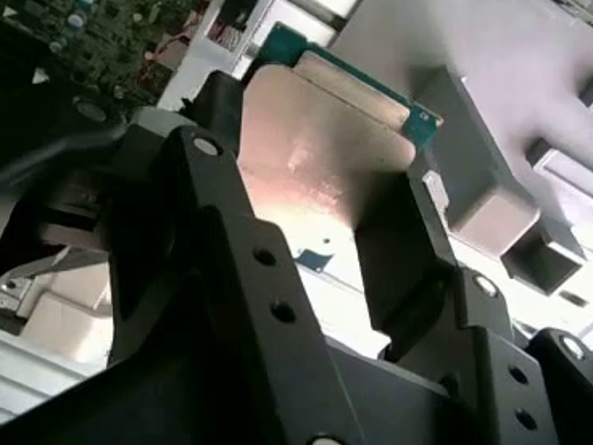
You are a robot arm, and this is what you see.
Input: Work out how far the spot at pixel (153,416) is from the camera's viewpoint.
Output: 67 mm
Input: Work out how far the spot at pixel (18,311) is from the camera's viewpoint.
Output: 265 mm
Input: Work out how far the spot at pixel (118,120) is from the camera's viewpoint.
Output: 106 mm
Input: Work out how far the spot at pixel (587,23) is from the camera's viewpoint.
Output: 358 mm
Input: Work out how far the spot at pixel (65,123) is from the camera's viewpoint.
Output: 98 mm
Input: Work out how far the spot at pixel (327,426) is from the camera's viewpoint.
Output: 67 mm
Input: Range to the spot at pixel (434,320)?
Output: 121 mm
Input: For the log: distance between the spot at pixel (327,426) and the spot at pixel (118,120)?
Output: 64 mm
